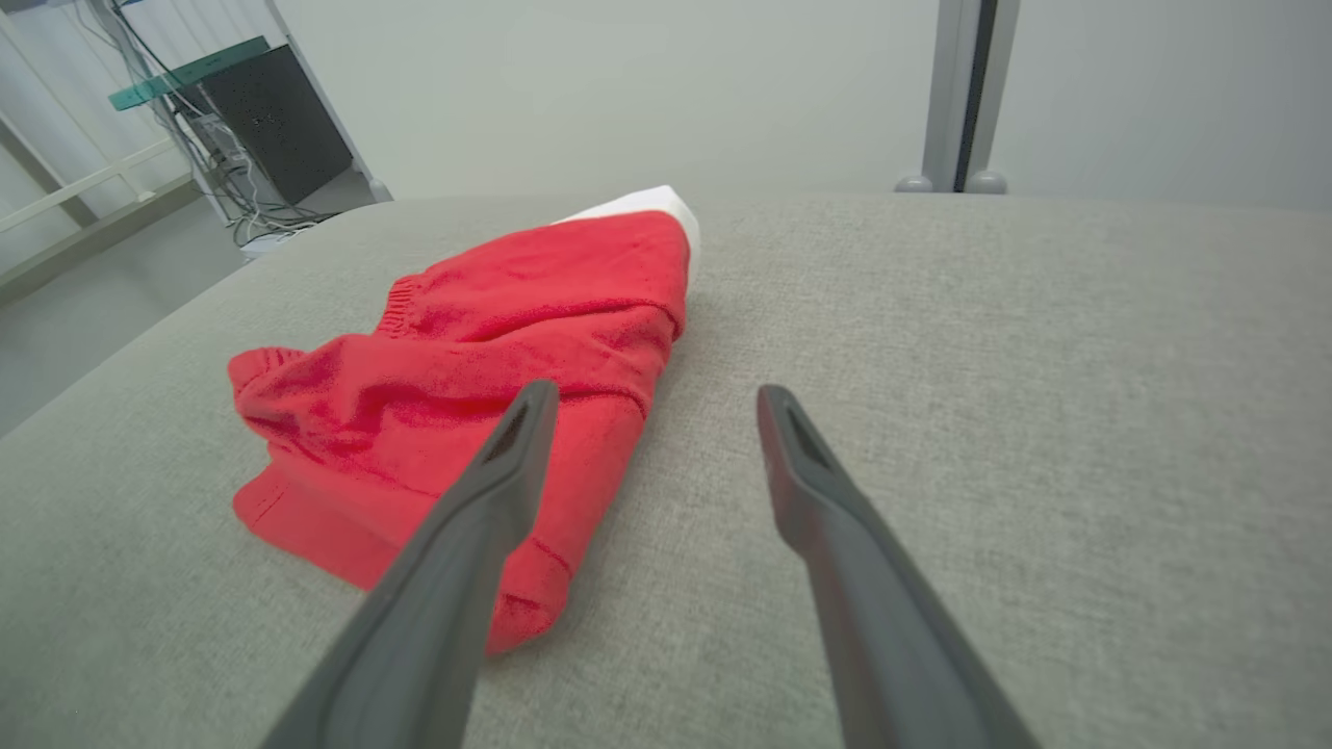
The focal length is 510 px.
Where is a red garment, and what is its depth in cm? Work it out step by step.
Position in the image: (553, 305)
Edge pixels: (351, 581), (512, 234)
Size in the image = sqrt((512 - 351)**2 + (581 - 234)**2) = 383 px
Physical size ~ 14.1 cm
Depth = focal length * physical size / size in the image = 510 * 14.1 / 383 = 18.8 cm
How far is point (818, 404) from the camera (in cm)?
18.2
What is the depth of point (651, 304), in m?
0.182
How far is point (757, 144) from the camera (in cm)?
60.5
